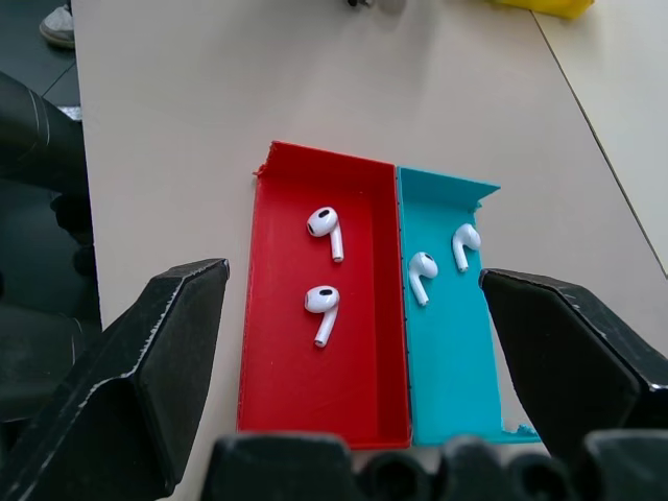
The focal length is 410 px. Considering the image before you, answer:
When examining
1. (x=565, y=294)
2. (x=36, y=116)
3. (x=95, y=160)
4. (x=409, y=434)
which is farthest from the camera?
(x=36, y=116)

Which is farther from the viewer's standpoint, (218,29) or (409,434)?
(218,29)

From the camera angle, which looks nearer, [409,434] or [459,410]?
[409,434]

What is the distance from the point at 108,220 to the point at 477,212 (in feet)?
0.748

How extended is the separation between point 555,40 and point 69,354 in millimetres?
542

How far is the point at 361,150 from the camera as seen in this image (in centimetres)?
27.4

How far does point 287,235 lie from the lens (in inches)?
9.18

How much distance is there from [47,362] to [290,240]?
0.261m

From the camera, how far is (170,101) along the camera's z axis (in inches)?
9.71

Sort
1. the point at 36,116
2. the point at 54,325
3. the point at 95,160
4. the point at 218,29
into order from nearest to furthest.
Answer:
the point at 95,160
the point at 218,29
the point at 54,325
the point at 36,116

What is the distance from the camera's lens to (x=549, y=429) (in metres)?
0.077

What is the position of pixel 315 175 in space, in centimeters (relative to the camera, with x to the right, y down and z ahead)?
(-0.7, -4.3, 24.2)

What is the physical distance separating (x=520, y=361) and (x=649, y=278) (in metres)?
0.302

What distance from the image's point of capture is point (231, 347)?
0.204 m

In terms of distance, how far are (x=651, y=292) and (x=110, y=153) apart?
379 mm

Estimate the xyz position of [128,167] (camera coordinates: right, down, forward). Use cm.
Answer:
(-10.9, -4.5, 22.3)

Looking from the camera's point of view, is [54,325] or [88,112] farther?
[54,325]

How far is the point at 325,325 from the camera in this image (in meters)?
0.212

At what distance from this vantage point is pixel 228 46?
0.276m

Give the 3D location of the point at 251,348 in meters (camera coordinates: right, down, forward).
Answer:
(-0.038, 0.049, 0.203)

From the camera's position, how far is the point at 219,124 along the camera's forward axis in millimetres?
250

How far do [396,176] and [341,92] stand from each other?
0.300ft

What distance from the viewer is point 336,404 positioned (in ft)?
0.675
